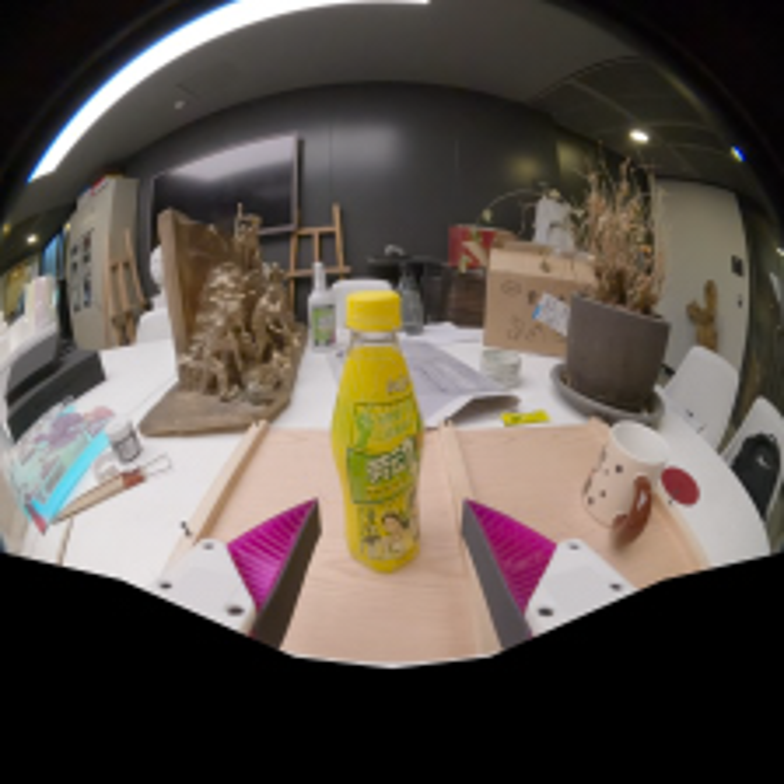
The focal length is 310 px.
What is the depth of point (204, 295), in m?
0.527
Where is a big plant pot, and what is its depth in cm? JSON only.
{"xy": [614, 355], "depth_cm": 41.0}
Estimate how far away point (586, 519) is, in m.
0.270
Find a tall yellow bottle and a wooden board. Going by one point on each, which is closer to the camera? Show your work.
Tall yellow bottle: pixel (376, 421), depth ≈ 17.7 cm
Wooden board: pixel (435, 607), depth ≈ 20.4 cm
Compare the depths: 17.7 < 20.4
Closer to the camera: tall yellow bottle
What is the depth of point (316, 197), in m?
2.013
